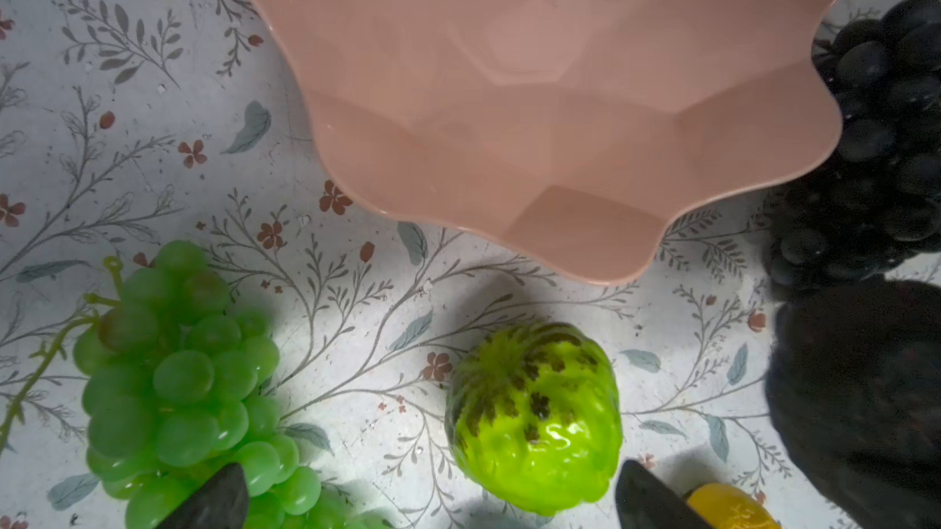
### If the column index for the lime-green fruit seen at (532,419) were accidentally copied from the green grapes seen at (178,385), would it be too small or too large, with columns numbered left to right?
(a) too large
(b) too small
(b)

### Using column numbers that increase to the right, is the column of the green grapes seen at (178,385) the smaller number compared with the lime-green fruit seen at (532,419)?
(a) no
(b) yes
(b)

